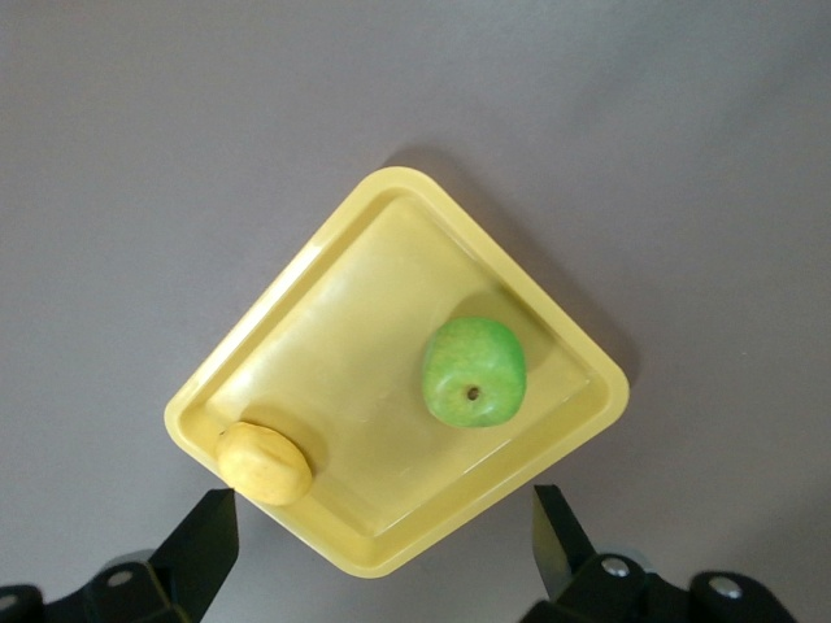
In real life, the one that is shorter in length out of the apple located at (474, 360) and the tray located at (318, 366) is the apple.
In this picture, the apple located at (474, 360) is positioned, with respect to the tray located at (318, 366), to the right.
